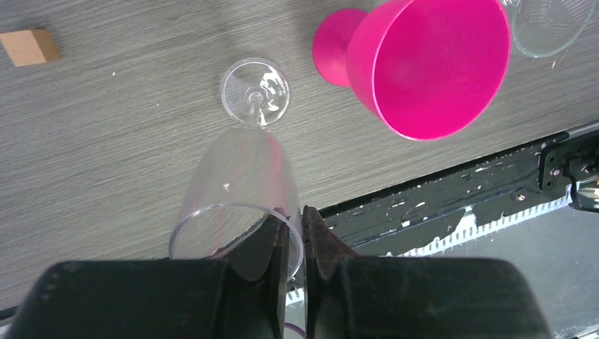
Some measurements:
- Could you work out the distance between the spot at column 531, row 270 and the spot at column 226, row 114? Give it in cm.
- ~57.6 cm
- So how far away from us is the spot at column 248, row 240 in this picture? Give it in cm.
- ~9.3 cm
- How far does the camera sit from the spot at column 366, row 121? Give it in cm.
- ~35.2 cm
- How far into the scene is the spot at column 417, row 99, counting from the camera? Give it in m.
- ~0.219 m
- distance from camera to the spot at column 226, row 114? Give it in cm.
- ~31.9 cm
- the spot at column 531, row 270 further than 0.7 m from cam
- nope
